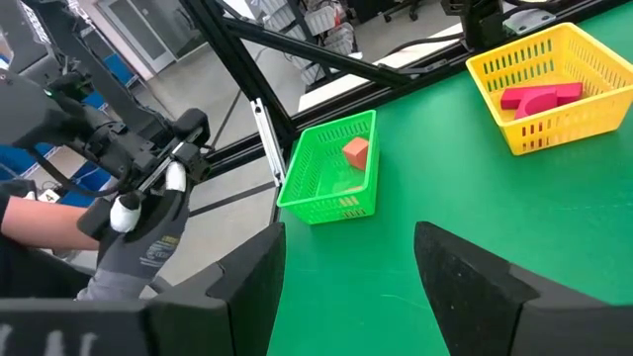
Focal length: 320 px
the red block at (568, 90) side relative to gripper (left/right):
right
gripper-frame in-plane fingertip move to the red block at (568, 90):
25.3 cm right, then 2.7 cm up
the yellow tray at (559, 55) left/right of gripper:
right
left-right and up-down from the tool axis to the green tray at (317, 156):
1.1 cm left, then 7.6 cm down
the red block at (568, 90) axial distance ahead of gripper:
25.1 cm
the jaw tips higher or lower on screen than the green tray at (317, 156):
lower
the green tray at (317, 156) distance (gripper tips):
36.2 cm
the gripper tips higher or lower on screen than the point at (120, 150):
lower
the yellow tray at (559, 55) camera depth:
37.3 cm
